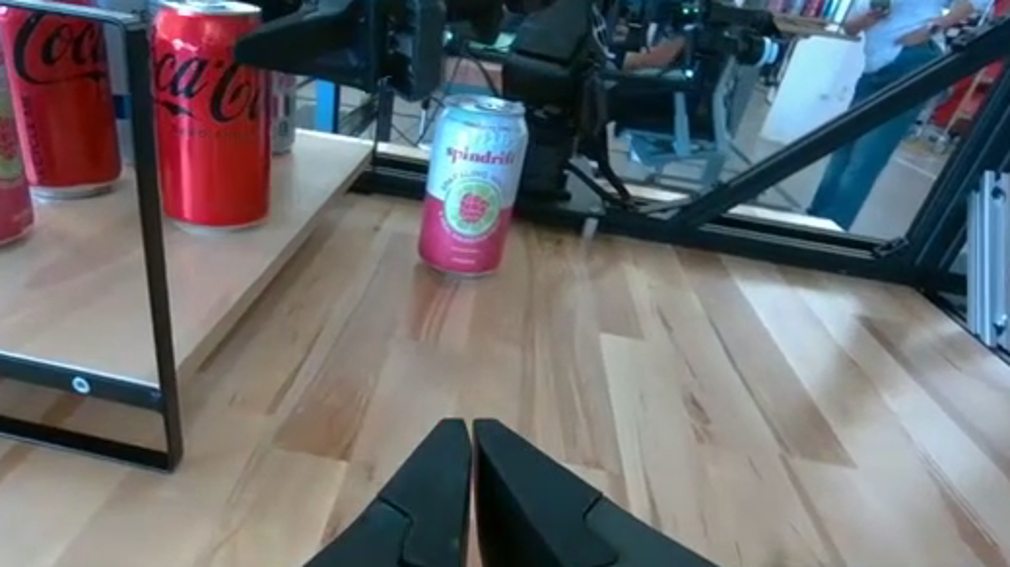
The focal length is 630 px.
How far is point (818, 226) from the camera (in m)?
0.654
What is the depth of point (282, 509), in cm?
26.2
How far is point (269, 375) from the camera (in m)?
0.340
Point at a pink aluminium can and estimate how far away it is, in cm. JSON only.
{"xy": [482, 131], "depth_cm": 41.7}
